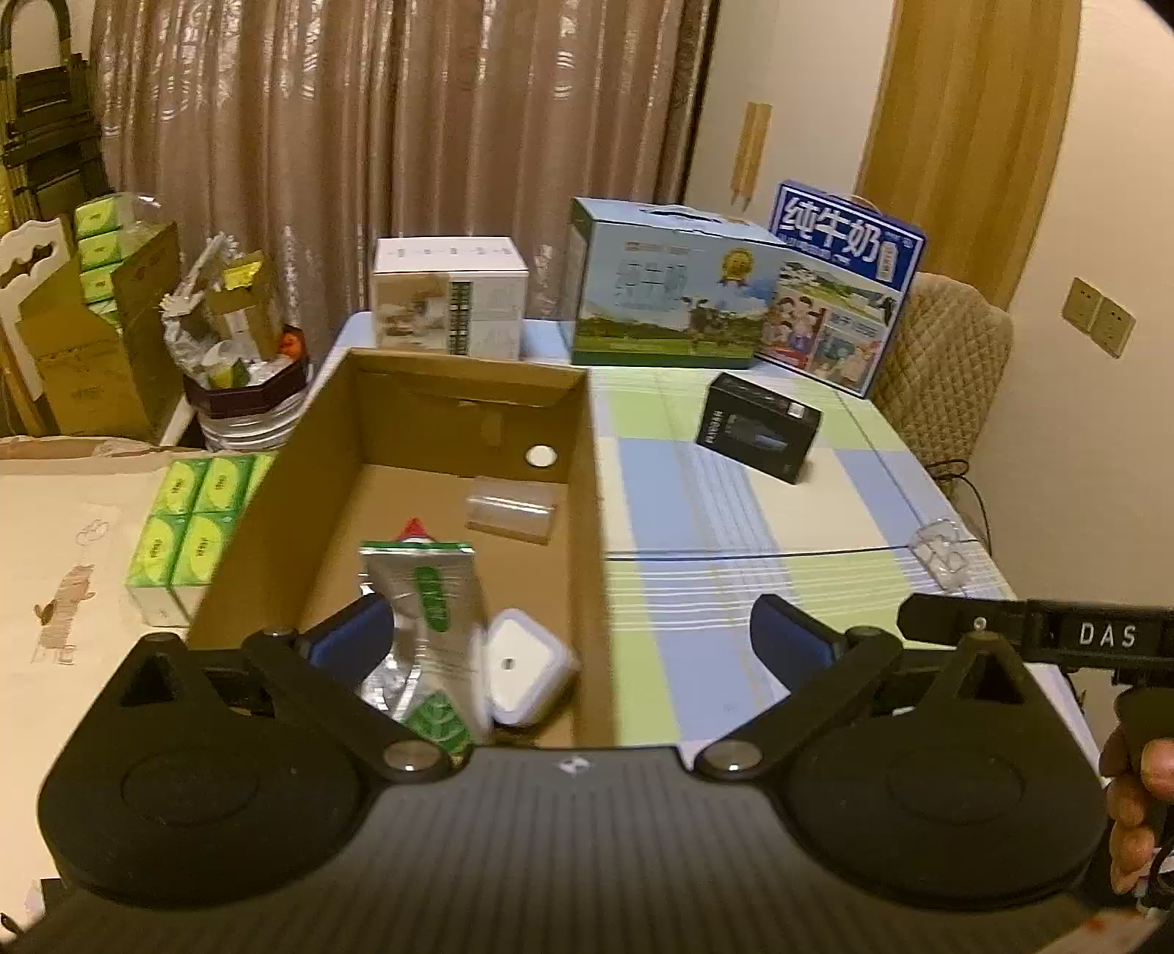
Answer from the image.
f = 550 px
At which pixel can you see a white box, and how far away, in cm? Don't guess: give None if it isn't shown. (447, 296), 59.8cm
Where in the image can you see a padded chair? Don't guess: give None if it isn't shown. (946, 352)
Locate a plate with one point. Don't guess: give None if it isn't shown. None
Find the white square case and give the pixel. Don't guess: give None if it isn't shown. (525, 660)
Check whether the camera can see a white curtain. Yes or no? no
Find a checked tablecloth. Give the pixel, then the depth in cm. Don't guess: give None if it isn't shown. (704, 529), 50.7cm
